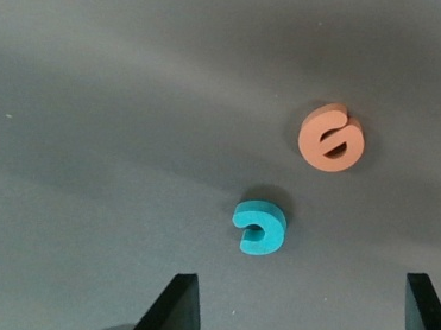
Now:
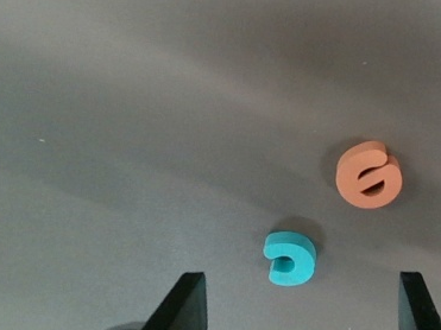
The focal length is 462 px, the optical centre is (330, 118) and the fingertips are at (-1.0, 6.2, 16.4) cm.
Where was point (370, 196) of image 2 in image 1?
[333, 159]
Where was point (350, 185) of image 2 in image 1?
[312, 148]
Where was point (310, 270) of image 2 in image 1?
[281, 237]
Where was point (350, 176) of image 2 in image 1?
[312, 138]
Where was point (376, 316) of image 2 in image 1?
[350, 286]
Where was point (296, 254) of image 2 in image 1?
[266, 223]
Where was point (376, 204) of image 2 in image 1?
[339, 167]
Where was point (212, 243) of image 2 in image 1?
[185, 219]
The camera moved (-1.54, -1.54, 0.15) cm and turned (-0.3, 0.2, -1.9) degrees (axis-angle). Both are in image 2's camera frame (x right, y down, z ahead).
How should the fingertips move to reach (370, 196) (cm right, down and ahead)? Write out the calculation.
Same point in image 1: (333, 159)
Lens distortion: small
Without the rotation = (333, 159) rotated by (0.3, -0.2, 1.9) degrees = (330, 157)
Disparity in x = 330 − 370 = -40 px
Pixels from centre = 330 − 330 = 0 px
Depth = (focal length × move right − pixels from centre × move ahead) ÷ disparity = (462 × (-1.54) − 0 × 0.15) ÷ (-40) = (-711.48 − 0) ÷ (-40) = -711.48 ÷ (-40) = 17.8 cm
Right of the camera = (x − centre x) × depth ÷ focal length = (370 − 330) × 17.8 ÷ 462 = 1.5 cm
Down from the camera = (y − centre y) × depth ÷ focal length = (196 − 118) × 17.8 ÷ 462 = 3.0 cm
Offset = (right, down, depth) − fingertips = (1.5, 3.0, 17.8) − (-1.0, 6.2, 16.4) = (2.5, -3.2, 1.4) cm
Is that point where the fingertips would close? no
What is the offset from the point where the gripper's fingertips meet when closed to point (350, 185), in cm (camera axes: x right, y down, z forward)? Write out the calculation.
Same point in image 1: (312, 148)
Lens distortion: small
Without the rotation = (312, 148) rotated by (0.3, -0.2, 1.9) degrees = (309, 145)
Disparity in x = 309 − 350 = -41 px
Pixels from centre = 309 − 330 = -21 px
Depth = (focal length × move right − pixels from centre × move ahead) ÷ disparity = (462 × (-1.54) − (-21) × 0.15) ÷ (-41) = (-711.48 − (-3.15)) ÷ (-41) = -708.33 ÷ (-41) = 17.3 cm
Right of the camera = (x − centre x) × depth ÷ focal length = (350 − 330) × 17.3 ÷ 462 = 0.7 cm
Down from the camera = (y − centre y) × depth ÷ focal length = (185 − 118) × 17.3 ÷ 462 = 2.5 cm
Offset = (right, down, depth) − fingertips = (0.7, 2.5, 17.3) − (-1.0, 6.2, 16.4) = (1.7, -3.7, 0.9) cm
Is that point where the fingertips would close? no
